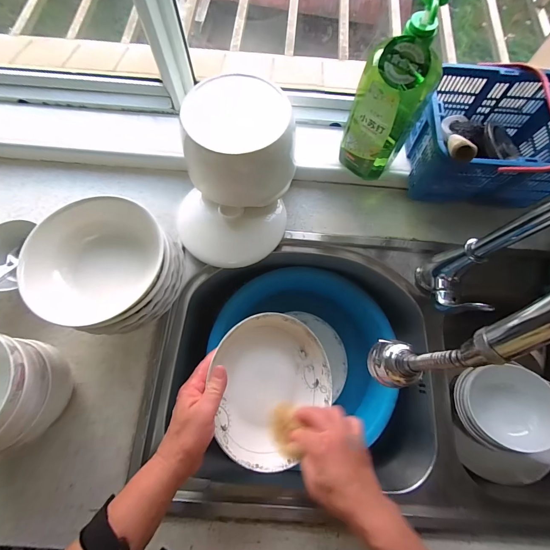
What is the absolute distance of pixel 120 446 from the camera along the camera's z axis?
458mm

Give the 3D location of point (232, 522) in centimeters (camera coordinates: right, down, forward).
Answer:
(-5.5, 32.3, 43.3)

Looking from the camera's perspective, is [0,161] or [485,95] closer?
[485,95]

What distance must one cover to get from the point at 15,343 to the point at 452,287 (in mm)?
580

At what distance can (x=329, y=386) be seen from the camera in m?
0.493

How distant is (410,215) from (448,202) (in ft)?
0.240

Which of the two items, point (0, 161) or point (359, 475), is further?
point (0, 161)

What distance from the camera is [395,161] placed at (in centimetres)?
55.9

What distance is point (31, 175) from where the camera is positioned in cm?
59.8

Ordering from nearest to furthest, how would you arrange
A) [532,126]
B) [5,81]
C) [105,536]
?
[105,536], [532,126], [5,81]

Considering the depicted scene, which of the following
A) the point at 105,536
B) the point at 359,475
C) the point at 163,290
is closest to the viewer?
the point at 105,536

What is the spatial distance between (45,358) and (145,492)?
21.1 centimetres

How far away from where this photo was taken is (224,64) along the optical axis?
0.632m

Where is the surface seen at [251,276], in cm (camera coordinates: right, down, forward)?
(-4.2, 0.1, 58.7)

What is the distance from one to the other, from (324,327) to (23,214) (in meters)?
0.596

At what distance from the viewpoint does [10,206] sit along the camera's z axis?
566 mm

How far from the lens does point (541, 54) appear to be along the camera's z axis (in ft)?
1.864

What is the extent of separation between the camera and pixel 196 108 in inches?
17.50

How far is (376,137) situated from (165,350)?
456 millimetres

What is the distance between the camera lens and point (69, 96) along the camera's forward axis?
591mm

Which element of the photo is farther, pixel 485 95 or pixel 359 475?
pixel 485 95

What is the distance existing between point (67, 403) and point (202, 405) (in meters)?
0.237

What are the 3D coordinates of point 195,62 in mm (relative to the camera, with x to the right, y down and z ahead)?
(-162, -439, 623)
